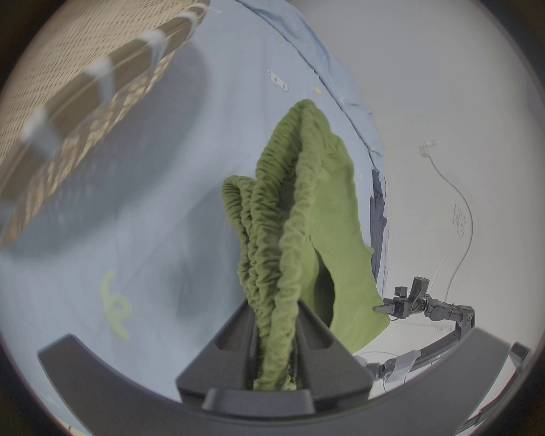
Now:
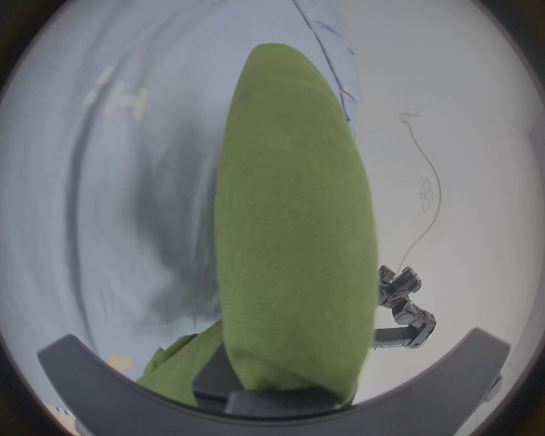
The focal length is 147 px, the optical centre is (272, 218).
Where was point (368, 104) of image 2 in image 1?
[388, 146]
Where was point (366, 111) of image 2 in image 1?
[389, 153]
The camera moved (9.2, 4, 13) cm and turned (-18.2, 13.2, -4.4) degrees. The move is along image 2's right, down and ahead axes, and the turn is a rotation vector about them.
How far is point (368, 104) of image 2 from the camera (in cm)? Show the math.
In image 1: (388, 146)
Lens distortion: too large to triangulate
Depth by eye: about 92.9 cm
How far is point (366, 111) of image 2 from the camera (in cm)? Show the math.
In image 1: (389, 153)
Lens distortion: too large to triangulate
Depth by eye: about 93.0 cm
